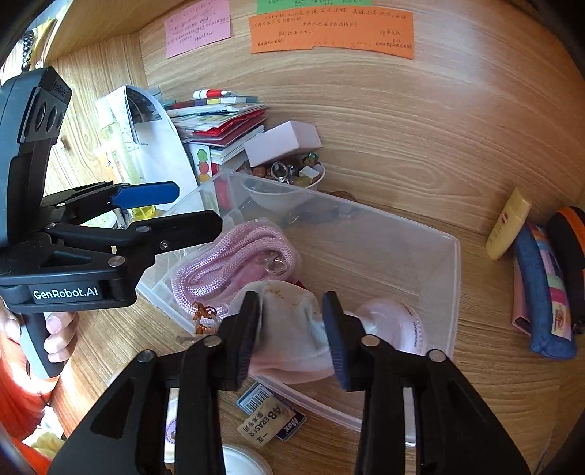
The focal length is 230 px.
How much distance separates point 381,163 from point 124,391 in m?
0.322

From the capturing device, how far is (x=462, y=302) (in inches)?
7.38

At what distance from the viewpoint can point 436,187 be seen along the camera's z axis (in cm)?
25.2

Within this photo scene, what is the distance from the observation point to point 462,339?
15.9cm

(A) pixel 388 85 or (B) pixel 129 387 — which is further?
(A) pixel 388 85

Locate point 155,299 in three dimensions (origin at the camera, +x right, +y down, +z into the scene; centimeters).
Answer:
(-9.3, 3.9, 13.4)

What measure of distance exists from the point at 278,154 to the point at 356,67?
5.77 inches

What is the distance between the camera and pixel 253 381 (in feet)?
0.520

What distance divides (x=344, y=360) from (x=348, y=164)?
0.900 feet

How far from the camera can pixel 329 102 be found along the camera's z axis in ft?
0.798

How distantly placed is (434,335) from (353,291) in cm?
9.9

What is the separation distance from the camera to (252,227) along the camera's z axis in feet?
0.722

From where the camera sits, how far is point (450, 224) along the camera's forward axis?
0.270m

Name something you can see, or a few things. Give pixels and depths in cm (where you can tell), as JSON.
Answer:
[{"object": "clear plastic bin", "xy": [453, 278]}, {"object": "bagged pink rope lanyard", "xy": [234, 259]}, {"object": "eraser", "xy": [267, 420], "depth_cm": 12.2}]

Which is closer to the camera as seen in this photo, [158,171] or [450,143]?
[450,143]

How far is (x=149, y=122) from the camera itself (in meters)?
0.211

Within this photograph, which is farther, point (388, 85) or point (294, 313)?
point (388, 85)

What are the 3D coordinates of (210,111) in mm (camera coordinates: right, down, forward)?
(-95, -159, 228)
